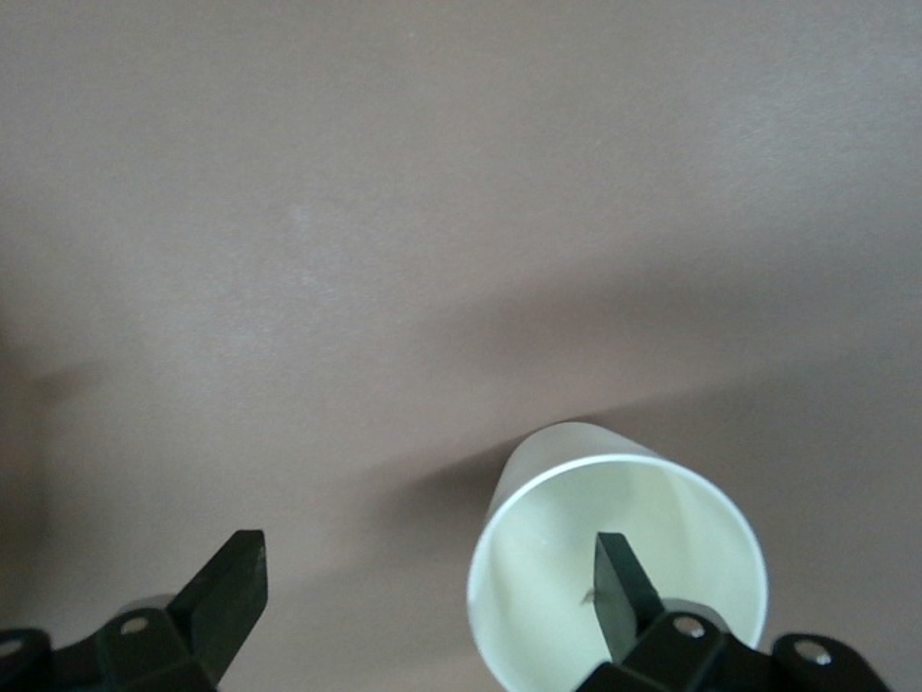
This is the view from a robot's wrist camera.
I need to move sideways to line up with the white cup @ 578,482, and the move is 0.056 m to the right.
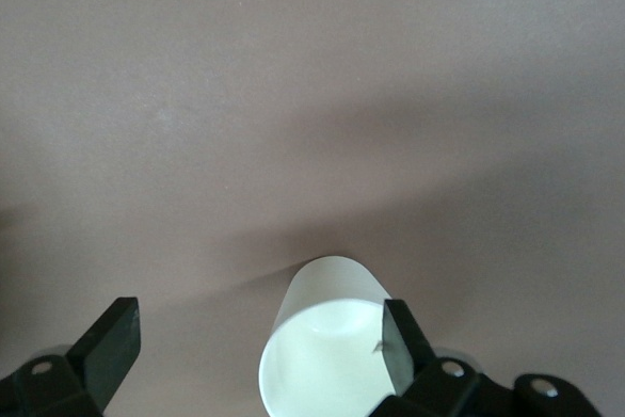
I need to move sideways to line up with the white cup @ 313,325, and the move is 0.027 m to the right.
